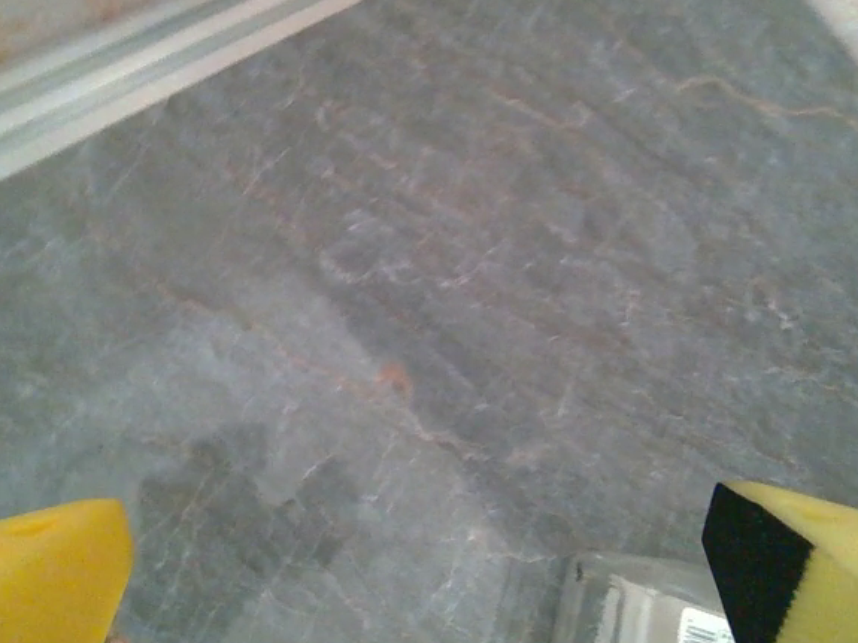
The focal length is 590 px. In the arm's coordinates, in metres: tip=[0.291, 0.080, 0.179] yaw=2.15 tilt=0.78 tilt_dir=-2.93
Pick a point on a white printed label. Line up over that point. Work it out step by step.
White printed label: at (705, 631)
Going straight down, the gripper lands at: (287, 478)
Error right in the picture ≈ 0.158 m
Error up in the picture ≈ -0.059 m
Picture right, in the arm's axes = (cos(yaw), sin(yaw)) = (cos(2.15), sin(2.15)) = (-0.547, 0.837)
Picture up, in the arm's axes = (-sin(yaw), cos(yaw)) = (-0.837, -0.547)
Move = error right · picture right + error up · picture up = 0.158 · (-0.547, 0.837) + (-0.059) · (-0.837, -0.547) = (-0.037, 0.165) m
Goal = tip + move = (0.291, 0.080) + (-0.037, 0.165) = (0.254, 0.245) m
Length of the move = √((-0.037)² + 0.165²) = 0.169 m
Lined up before the move (within 0.02 m)? 0.169 ≥ 0.02, so no
